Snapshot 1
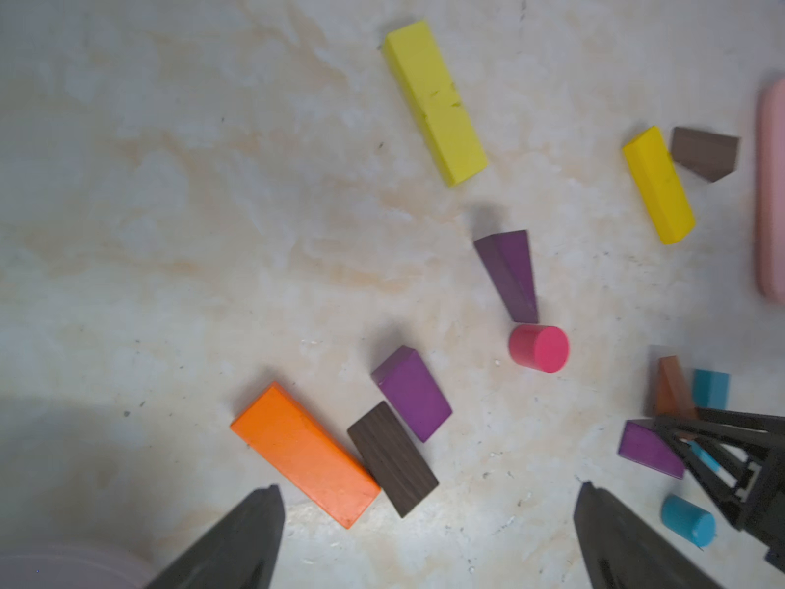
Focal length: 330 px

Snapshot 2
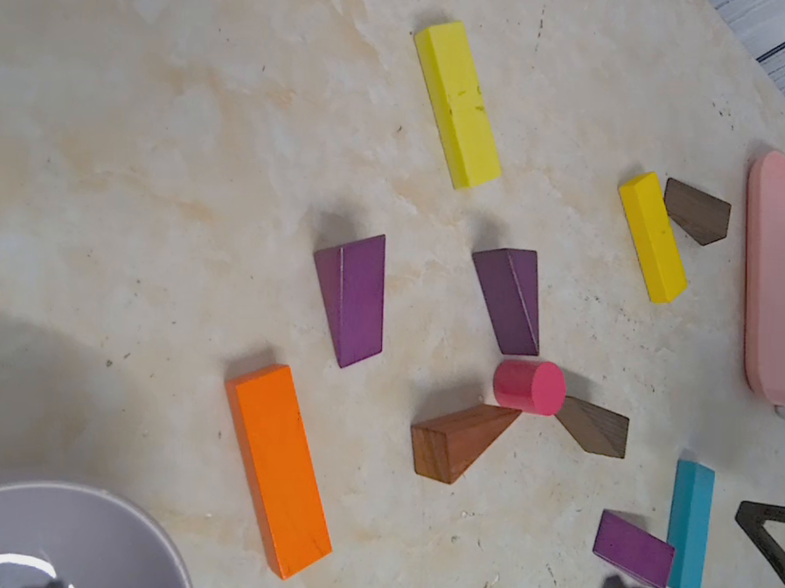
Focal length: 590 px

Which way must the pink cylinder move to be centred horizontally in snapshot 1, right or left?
left
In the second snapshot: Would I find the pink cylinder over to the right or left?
right
